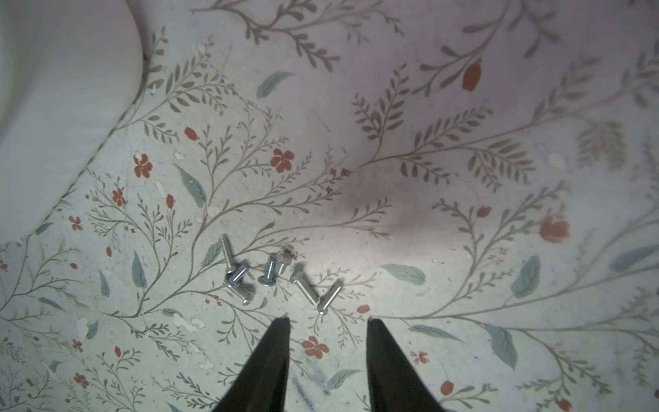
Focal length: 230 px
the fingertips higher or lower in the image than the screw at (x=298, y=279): Lower
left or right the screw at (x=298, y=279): Left
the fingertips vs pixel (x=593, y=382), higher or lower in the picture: Higher
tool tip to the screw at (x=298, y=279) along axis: 0.05 m
